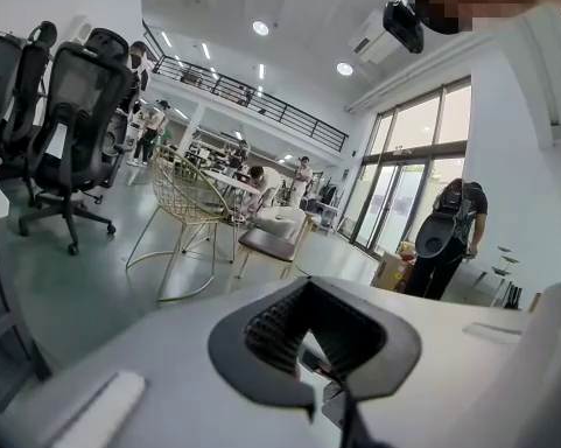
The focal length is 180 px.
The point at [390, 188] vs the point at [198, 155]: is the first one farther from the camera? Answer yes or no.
no
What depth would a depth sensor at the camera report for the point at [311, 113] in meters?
5.48 m
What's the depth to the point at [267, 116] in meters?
5.16 m
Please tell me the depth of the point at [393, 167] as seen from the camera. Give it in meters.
3.63 m
